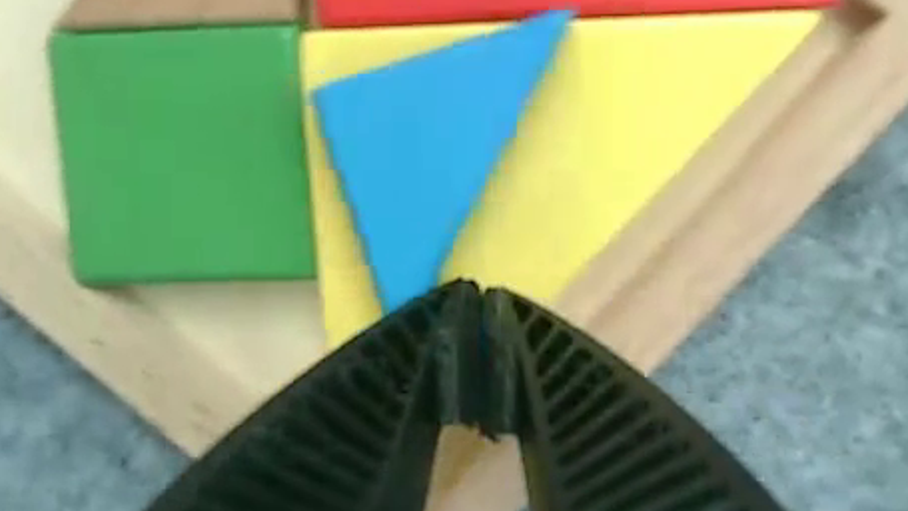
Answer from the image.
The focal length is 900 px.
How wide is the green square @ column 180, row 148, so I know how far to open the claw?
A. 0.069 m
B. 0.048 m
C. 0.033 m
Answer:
C.
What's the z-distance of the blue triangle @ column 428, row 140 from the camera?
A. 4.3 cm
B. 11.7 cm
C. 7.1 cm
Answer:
B.
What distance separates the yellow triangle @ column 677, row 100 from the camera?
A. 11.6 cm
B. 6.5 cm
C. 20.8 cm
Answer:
A.
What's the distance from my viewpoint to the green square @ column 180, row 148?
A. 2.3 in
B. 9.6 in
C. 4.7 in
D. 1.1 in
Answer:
C.
